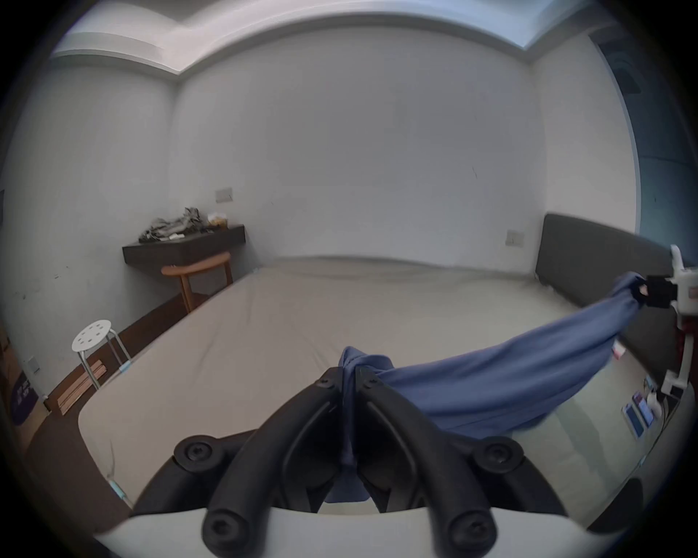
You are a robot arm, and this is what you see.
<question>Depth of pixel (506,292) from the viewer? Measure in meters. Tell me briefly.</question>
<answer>It's 0.913 meters away.</answer>
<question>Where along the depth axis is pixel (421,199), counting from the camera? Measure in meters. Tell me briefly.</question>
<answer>Roughly 1.199 meters.</answer>
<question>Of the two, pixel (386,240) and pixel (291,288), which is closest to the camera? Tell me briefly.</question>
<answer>Going with pixel (291,288).</answer>
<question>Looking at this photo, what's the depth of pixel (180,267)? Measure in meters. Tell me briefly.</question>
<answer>I'd say 0.891 meters.</answer>
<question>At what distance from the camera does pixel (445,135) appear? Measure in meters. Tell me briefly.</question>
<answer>Close to 1.020 meters.</answer>
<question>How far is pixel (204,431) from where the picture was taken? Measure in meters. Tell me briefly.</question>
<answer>0.271 meters, roughly.</answer>
